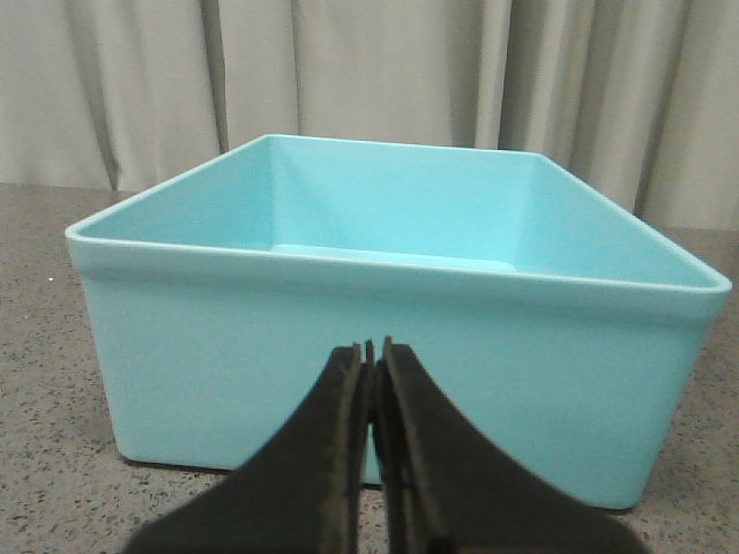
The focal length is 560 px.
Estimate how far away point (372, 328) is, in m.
0.207
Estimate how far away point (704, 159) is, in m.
0.675
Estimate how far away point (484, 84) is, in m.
0.652
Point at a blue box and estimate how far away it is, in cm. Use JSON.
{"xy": [558, 317], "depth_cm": 19.9}
